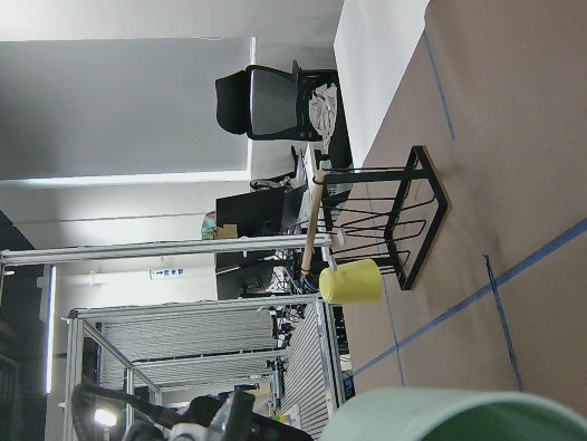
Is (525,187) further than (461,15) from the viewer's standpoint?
No

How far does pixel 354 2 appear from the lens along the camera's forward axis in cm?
152.8

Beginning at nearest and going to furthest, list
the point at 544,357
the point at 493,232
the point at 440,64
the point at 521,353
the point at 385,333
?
the point at 544,357
the point at 521,353
the point at 493,232
the point at 440,64
the point at 385,333

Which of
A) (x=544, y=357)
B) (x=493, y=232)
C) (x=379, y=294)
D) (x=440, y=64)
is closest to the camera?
(x=544, y=357)

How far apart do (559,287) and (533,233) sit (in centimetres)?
6.4

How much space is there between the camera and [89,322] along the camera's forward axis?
2098mm

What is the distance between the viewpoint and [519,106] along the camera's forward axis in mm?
552

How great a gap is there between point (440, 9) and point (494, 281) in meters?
0.382

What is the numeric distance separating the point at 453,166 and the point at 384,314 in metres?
0.436

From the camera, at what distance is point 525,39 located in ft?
1.763

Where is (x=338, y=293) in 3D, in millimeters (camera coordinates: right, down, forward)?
(72, 116, 820)

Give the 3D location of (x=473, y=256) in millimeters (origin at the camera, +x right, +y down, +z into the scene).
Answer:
(233, 46, 669)

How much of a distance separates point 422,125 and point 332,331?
123.5 centimetres

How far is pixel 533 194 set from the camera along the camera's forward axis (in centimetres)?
53.6

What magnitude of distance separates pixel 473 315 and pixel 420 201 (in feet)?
0.709

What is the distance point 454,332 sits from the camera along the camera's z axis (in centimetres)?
73.6

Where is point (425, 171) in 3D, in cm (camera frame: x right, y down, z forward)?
(19.6, -7.3, 77.2)

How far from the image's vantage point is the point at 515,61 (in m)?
0.557

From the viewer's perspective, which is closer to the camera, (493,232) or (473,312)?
(493,232)

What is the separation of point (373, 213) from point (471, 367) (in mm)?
431

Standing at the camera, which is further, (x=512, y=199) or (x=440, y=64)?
(x=440, y=64)

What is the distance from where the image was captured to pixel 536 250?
53.6 centimetres

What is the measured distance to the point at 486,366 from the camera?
651mm
